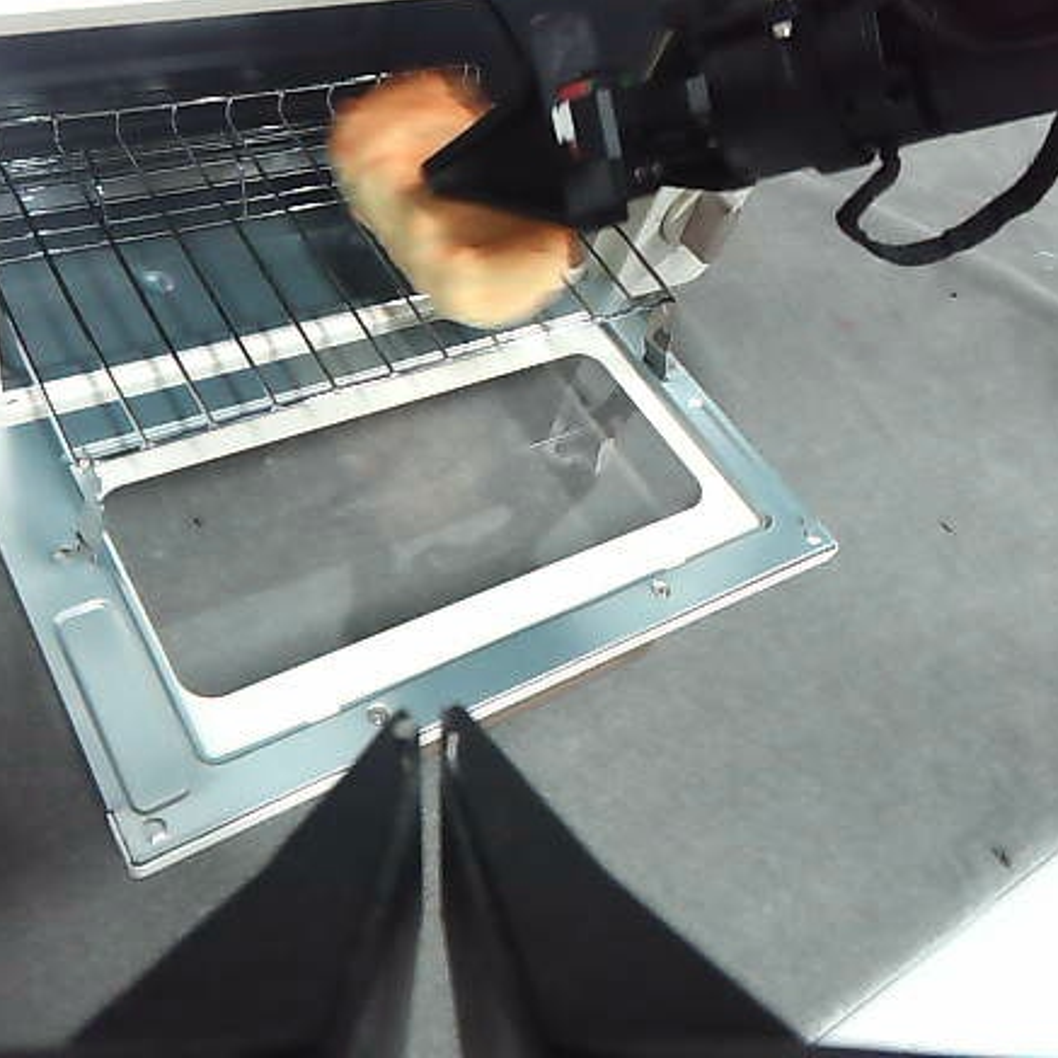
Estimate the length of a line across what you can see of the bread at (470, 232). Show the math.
Physical size ~ 10.7 cm
Edges: (374, 85), (526, 318)
Size in the image = sqrt((526 - 374)**2 + (318 - 85)**2) = 278 px
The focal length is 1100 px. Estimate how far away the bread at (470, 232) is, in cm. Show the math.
Depth = focal length * physical size / size in the image = 1100 * 10.7 / 278 = 42.3 cm
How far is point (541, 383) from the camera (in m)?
0.517
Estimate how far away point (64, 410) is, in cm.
38.8
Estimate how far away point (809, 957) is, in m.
0.376
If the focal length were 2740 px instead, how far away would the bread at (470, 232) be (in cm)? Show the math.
Depth = focal length * physical size / size in the image = 2740 * 10.7 / 278 = 105.5 cm
